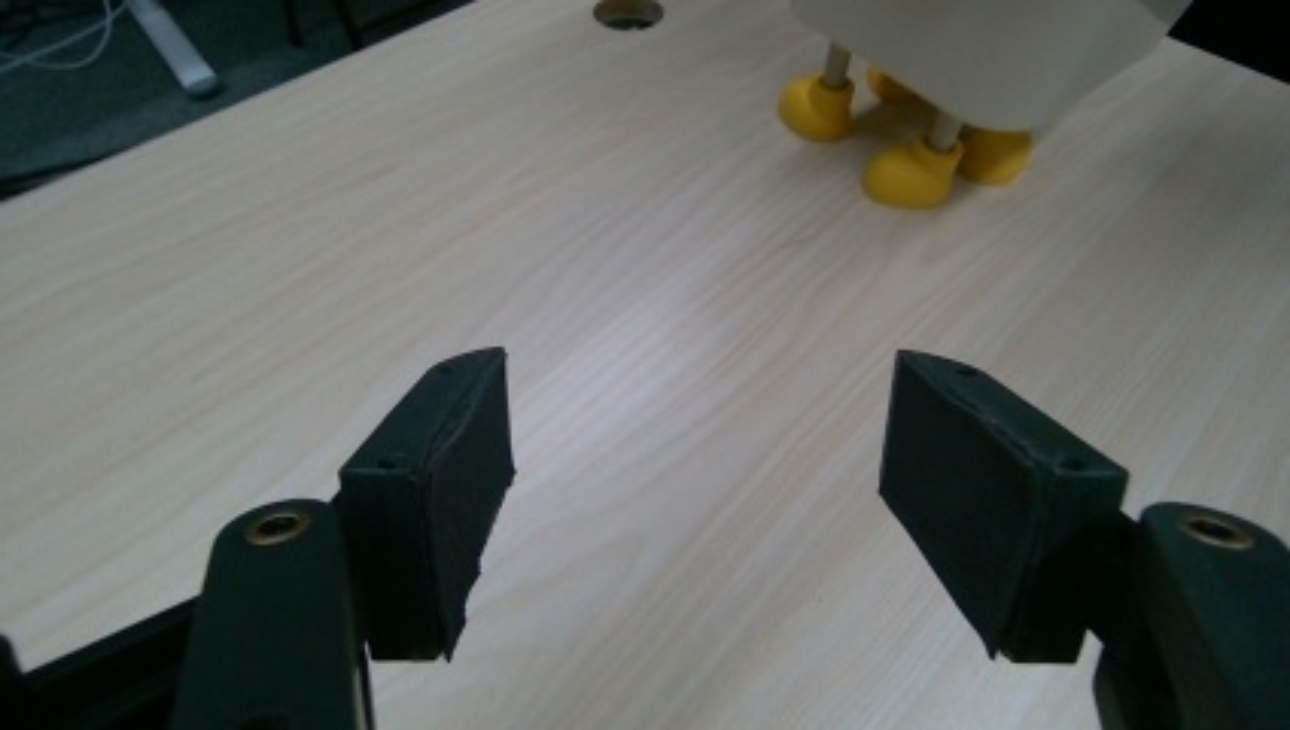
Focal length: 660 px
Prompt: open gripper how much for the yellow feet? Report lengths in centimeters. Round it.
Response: around 4 centimeters

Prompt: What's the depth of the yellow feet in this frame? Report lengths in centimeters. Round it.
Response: around 34 centimeters

